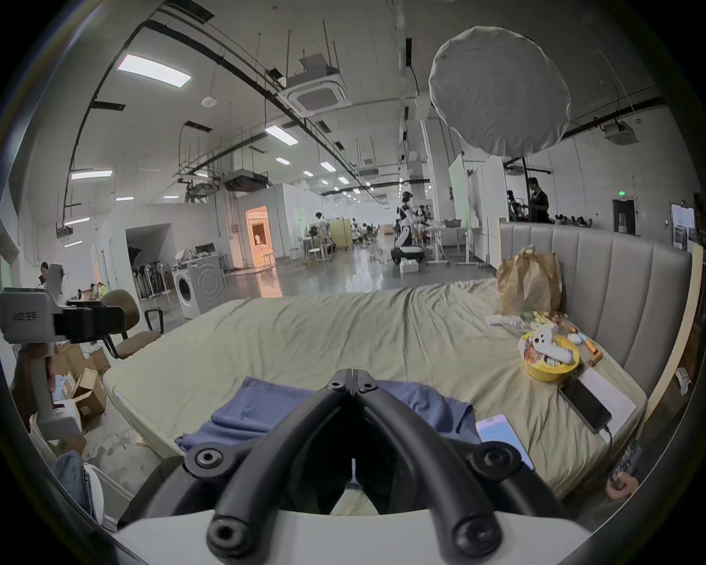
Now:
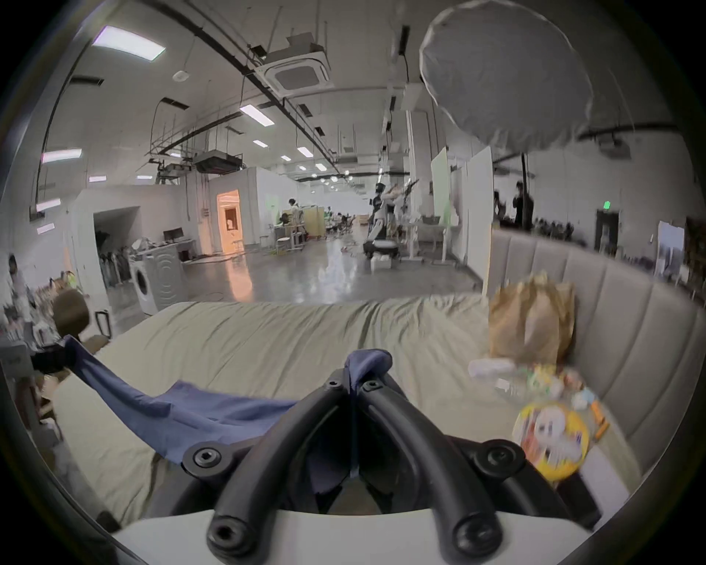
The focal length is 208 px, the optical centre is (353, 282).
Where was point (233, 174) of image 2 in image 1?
[260, 192]
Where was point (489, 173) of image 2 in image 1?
[501, 173]
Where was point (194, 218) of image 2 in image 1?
[225, 233]
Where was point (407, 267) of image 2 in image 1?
[434, 269]
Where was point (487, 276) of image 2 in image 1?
[500, 262]
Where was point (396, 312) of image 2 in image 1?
[428, 292]
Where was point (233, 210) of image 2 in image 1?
[260, 225]
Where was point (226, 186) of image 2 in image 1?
[254, 203]
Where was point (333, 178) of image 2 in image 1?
[355, 190]
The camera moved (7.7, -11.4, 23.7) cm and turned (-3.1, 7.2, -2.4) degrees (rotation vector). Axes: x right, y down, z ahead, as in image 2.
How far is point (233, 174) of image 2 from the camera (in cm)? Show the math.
In image 1: (260, 192)
Lens distortion: too large to triangulate
Depth ~ 591.8 cm
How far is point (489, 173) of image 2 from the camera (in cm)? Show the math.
In image 1: (501, 173)
Lens distortion: too large to triangulate
Depth ~ 190.4 cm
